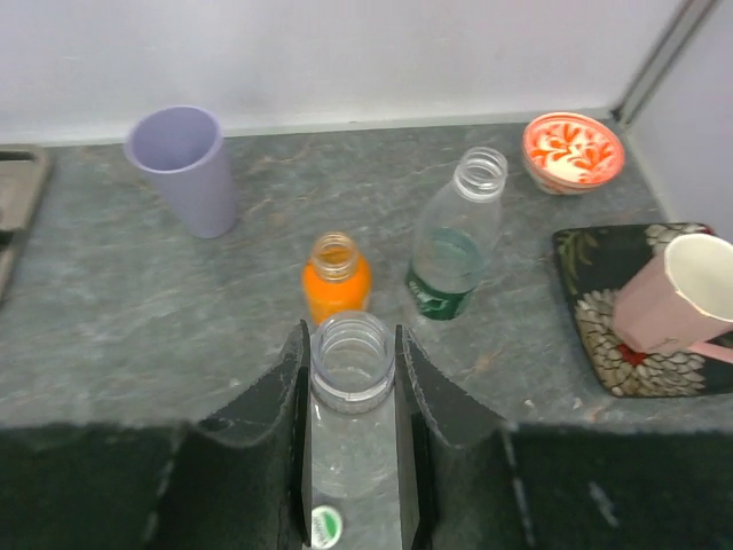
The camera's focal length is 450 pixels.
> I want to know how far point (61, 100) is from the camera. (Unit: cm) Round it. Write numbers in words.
Fifty-five centimetres
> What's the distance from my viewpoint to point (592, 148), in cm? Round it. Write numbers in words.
Fifty-five centimetres
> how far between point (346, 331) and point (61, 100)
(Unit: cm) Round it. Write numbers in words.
Sixty centimetres
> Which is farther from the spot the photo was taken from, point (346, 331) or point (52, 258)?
Point (52, 258)
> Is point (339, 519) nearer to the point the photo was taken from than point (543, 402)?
Yep
